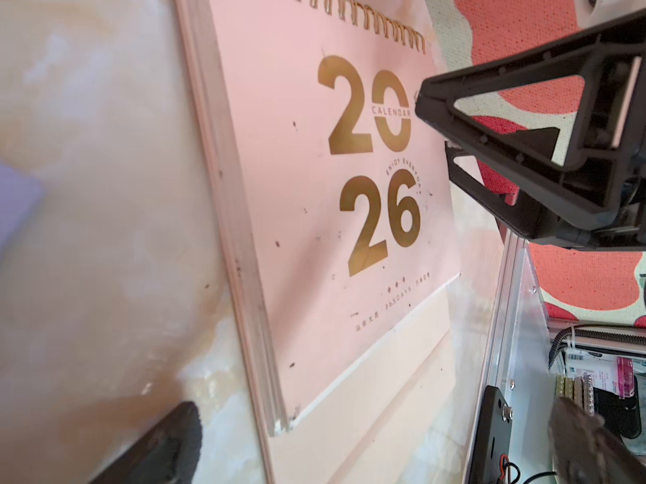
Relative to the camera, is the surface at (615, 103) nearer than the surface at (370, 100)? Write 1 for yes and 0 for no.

1

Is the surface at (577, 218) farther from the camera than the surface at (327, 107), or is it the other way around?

That's the surface at (327, 107).

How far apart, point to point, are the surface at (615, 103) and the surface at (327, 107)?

My estimate is 9.7 centimeters.

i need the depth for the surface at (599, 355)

59.2 centimeters from the camera.

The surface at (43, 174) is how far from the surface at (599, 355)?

79.8 centimeters or so.

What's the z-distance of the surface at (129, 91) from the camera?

Approximately 9.2 centimeters.

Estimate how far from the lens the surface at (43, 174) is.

8.2 centimeters.

